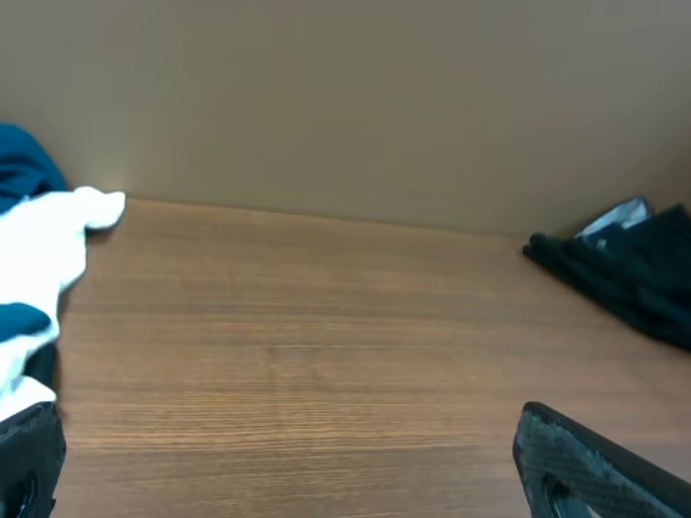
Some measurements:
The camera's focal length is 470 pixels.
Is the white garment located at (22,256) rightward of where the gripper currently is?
no
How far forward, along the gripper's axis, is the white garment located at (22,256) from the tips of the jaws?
293 millimeters
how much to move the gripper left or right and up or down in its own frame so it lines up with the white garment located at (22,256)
236 millimeters to the left, 103 millimeters down
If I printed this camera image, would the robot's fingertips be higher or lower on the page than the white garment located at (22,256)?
lower
